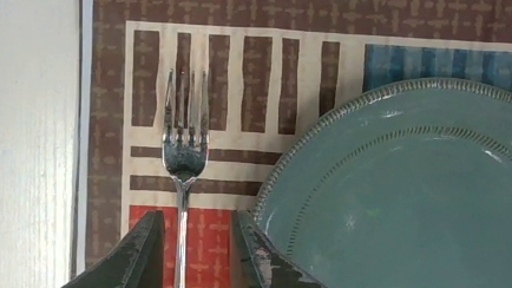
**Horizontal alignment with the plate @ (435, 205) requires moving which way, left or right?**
right

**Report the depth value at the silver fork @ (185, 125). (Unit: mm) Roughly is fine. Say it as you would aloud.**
three hundred one millimetres

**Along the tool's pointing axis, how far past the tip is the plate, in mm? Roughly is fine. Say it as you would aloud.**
eighty-eight millimetres

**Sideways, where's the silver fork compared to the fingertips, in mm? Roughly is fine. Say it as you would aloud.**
left: seven millimetres

